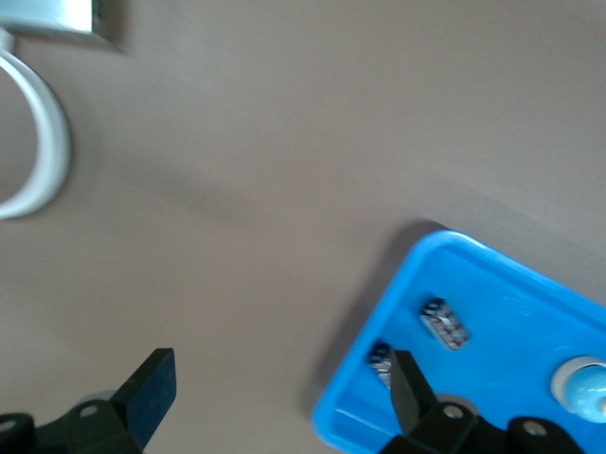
I want to know how far the point at (555, 41) is from the camera. Roughly is fine. Tell me briefly.
=> 33 centimeters or so.
Length of the straight line joining the point at (33, 197) and the point at (560, 178)? Roughly is fine. Tell me briefly.
=> The distance is about 51 centimeters.
Between the point at (587, 331) and the point at (35, 218), how far is it? Roughly is fine. Tell me briefly.
=> Approximately 59 centimeters.
From this vantage point, how far off is the point at (486, 254)? Roughly is fine. Tell me briefly.
=> Depth: 34 centimeters.
What distance separates the point at (260, 100) from the camera? Roughly is fine. Tell me briefly.
=> Somewhere near 35 centimeters.
